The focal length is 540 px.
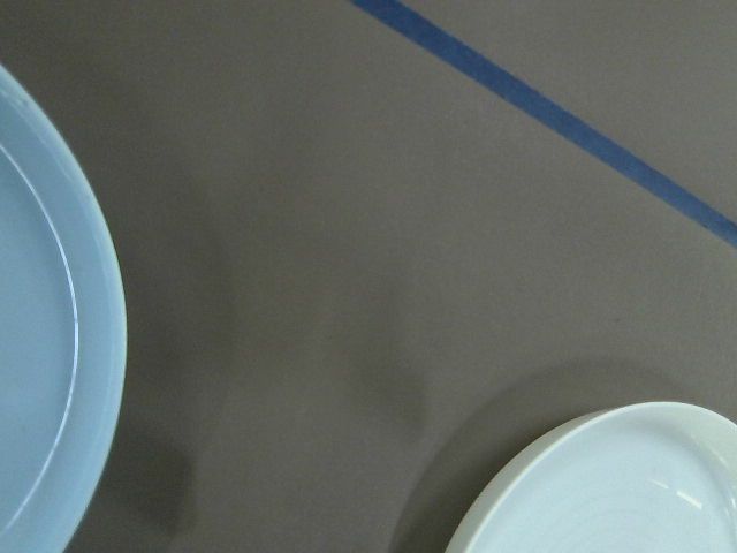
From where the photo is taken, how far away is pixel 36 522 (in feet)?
0.470

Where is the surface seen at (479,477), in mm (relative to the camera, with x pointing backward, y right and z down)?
(-197, 40, 69)

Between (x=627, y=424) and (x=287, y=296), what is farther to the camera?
(x=627, y=424)

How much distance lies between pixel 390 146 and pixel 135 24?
3.28 inches

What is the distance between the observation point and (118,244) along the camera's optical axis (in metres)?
0.153

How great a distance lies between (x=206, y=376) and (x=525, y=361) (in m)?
0.115

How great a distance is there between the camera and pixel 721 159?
9.32 inches

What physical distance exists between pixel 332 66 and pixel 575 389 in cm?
14.9

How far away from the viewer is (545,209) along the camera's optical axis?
20.5 centimetres

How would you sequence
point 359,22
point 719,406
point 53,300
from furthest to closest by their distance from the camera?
point 719,406 → point 359,22 → point 53,300

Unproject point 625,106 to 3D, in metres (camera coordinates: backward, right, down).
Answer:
(-0.217, 0.103, -0.072)

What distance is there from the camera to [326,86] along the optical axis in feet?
0.568

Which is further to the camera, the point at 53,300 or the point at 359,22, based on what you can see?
the point at 359,22

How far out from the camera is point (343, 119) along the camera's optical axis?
0.175 metres

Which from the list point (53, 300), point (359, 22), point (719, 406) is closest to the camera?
point (53, 300)

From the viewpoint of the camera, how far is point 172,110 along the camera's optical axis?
0.157 meters

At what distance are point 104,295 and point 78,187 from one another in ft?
0.098

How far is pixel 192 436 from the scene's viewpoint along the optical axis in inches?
6.35

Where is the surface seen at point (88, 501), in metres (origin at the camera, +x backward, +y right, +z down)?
(-0.149, -0.077, 0.059)

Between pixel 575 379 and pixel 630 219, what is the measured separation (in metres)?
0.069

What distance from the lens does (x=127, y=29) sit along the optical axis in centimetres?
15.2

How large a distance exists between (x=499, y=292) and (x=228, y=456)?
0.109 meters

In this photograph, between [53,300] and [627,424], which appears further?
[627,424]
